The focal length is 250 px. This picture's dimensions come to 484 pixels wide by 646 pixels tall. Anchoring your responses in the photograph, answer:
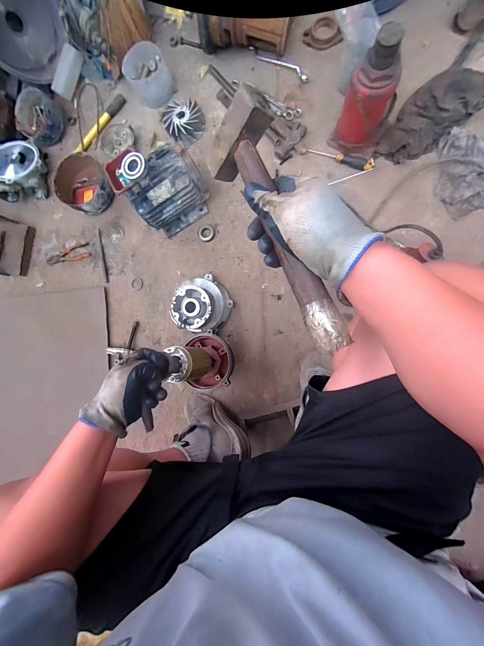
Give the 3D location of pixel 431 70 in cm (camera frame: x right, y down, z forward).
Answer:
(63.7, -84.5, 84.2)

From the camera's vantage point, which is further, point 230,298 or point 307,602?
point 230,298

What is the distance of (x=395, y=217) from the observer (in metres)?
0.799

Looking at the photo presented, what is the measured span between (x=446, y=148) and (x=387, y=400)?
91.9 cm

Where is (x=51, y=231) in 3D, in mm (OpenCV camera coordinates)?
(-780, -372, 1028)

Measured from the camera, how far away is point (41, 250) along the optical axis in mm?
1024

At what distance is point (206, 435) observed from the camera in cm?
70.5

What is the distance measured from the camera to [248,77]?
0.912 metres

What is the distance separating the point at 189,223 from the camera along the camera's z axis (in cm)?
91.7

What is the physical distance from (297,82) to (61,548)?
4.377ft

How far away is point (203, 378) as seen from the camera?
0.743 metres

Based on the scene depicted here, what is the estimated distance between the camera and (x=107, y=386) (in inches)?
15.75

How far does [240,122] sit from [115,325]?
856mm

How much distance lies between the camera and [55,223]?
1.018 m

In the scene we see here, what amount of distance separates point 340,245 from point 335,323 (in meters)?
0.079

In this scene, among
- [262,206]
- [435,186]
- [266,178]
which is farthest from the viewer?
[435,186]

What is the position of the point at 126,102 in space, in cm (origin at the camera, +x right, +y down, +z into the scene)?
(-45.2, -85.9, 98.2)

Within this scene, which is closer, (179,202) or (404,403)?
(404,403)

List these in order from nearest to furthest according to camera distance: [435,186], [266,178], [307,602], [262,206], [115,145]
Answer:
[307,602], [262,206], [266,178], [435,186], [115,145]

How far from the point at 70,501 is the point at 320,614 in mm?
342

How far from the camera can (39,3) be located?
97.9cm

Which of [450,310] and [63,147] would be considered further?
[63,147]

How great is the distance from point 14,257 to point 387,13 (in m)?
1.624
